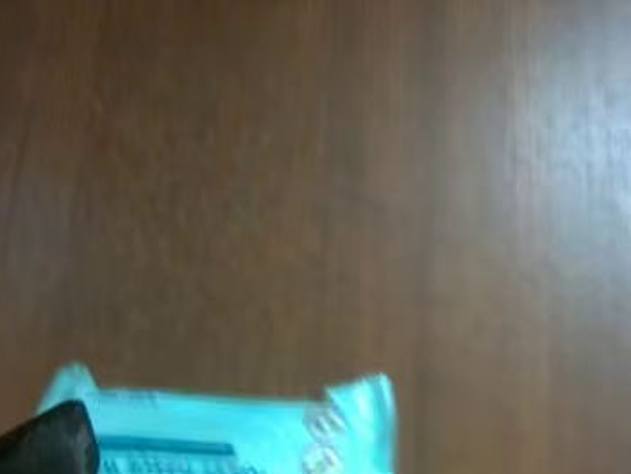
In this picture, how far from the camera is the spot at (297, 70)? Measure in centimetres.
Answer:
24.3 cm
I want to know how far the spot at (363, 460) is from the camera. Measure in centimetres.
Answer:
18.9 cm
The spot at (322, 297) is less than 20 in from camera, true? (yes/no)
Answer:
yes
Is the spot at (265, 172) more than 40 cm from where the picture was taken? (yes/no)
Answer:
no
